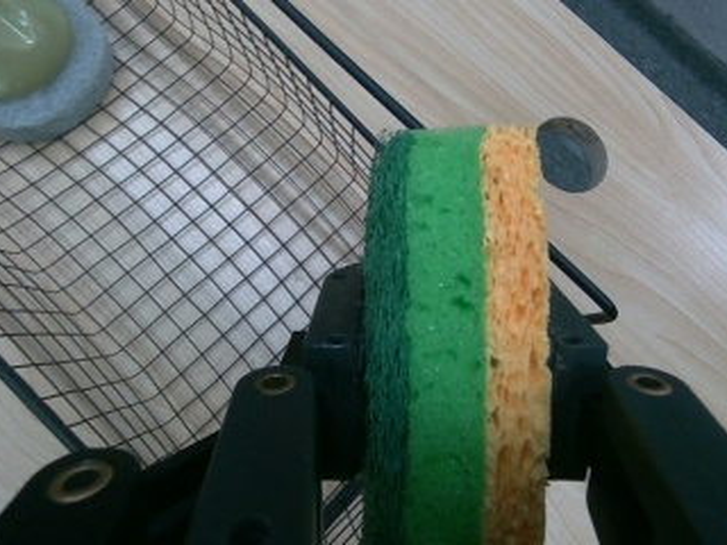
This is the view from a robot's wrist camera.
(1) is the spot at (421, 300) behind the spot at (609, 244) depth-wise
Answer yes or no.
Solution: no
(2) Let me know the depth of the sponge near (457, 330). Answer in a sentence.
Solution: The photo places the sponge near (457, 330) at a depth of 67 millimeters.
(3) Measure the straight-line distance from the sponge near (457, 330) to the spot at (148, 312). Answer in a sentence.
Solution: The segment joining the sponge near (457, 330) and the spot at (148, 312) has a length of 206 millimeters.
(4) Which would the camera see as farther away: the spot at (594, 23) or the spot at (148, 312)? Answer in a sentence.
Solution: In this photo, of the spot at (594, 23) and the spot at (148, 312), the more distant one is the spot at (594, 23).
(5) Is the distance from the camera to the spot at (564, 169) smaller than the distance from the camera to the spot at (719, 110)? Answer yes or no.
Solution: yes
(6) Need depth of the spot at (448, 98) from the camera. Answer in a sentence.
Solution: The estimated depth of the spot at (448, 98) from the camera is 286 millimeters.
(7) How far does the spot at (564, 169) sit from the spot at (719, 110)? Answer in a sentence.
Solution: The vector from the spot at (719, 110) to the spot at (564, 169) has a length of 1062 millimeters.
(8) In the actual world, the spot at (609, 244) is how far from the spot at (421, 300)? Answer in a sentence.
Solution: The spot at (609, 244) and the spot at (421, 300) are 250 millimeters apart.
